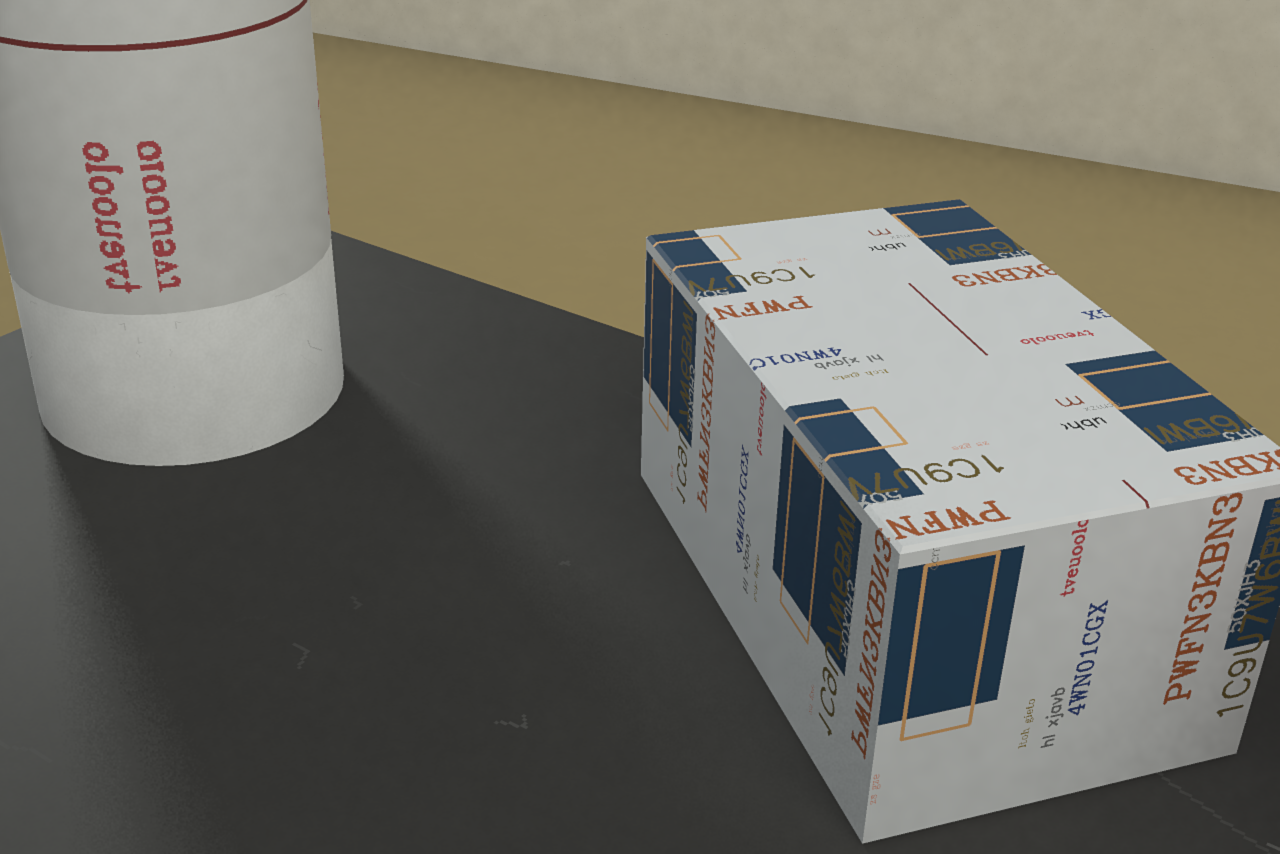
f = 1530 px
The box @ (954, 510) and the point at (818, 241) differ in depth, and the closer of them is the box @ (954, 510).
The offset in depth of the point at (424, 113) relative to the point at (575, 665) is 2.90 meters.
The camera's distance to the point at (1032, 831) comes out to 0.27 meters.
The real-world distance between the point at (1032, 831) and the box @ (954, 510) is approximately 0.07 meters.
